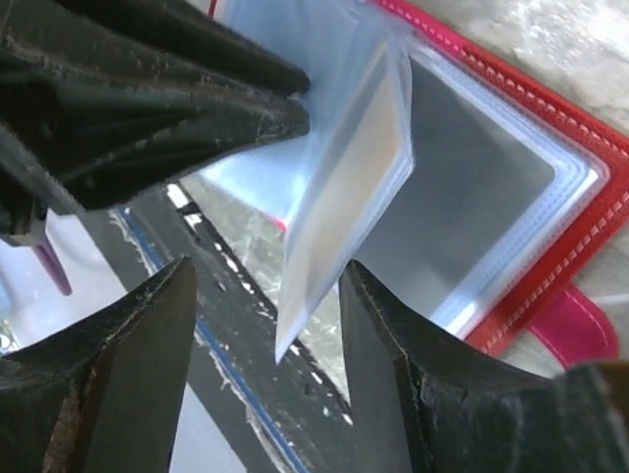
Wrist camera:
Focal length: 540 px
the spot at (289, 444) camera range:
29 centimeters.
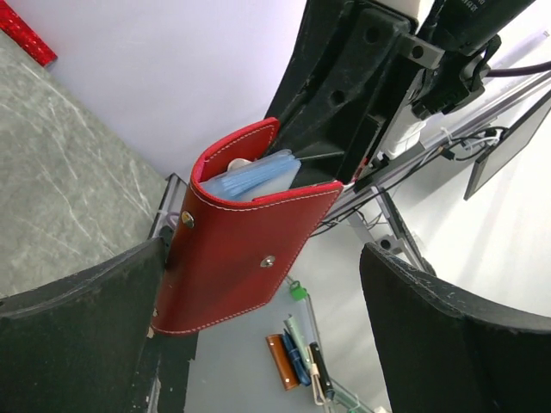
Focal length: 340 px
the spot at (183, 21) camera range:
60 centimeters.
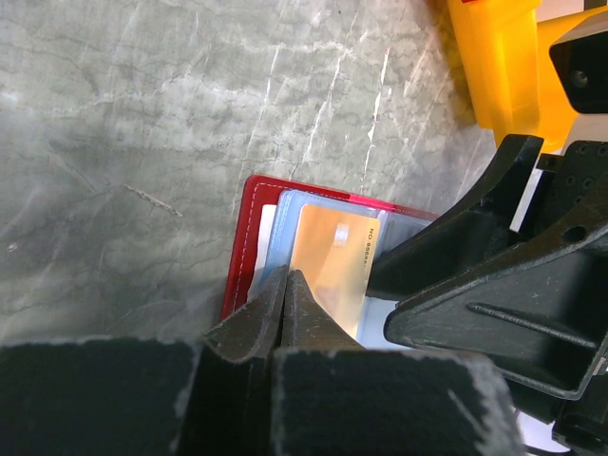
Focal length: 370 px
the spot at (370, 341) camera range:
21 centimeters.
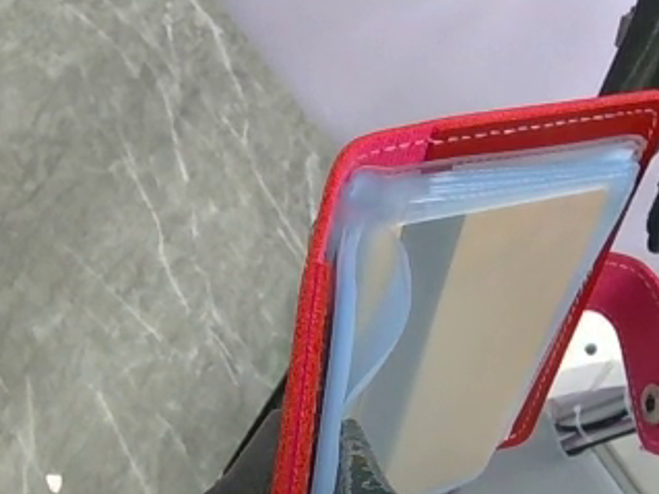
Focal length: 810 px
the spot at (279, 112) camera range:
70 centimeters.
